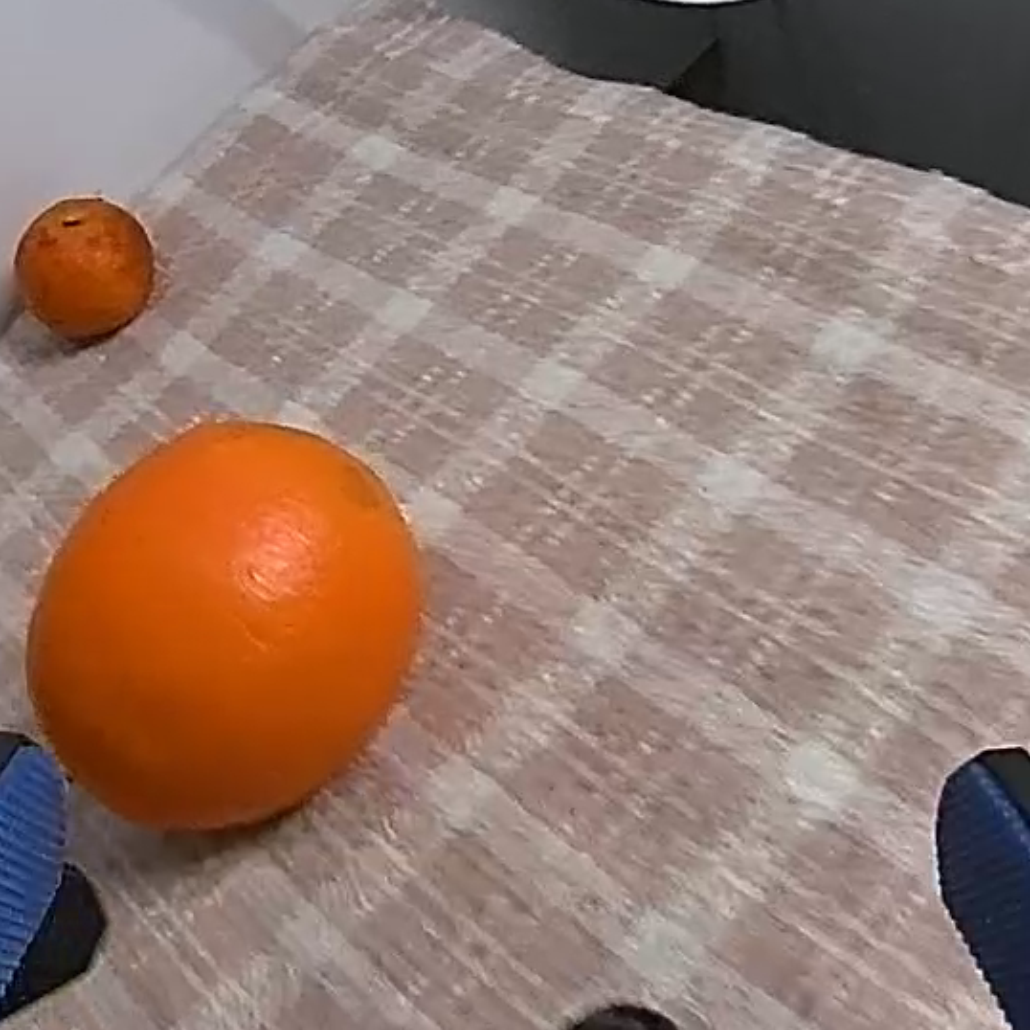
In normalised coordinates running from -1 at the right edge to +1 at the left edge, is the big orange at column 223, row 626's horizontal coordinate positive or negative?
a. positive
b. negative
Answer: a. positive
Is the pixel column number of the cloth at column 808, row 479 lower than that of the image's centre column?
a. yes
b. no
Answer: b. no
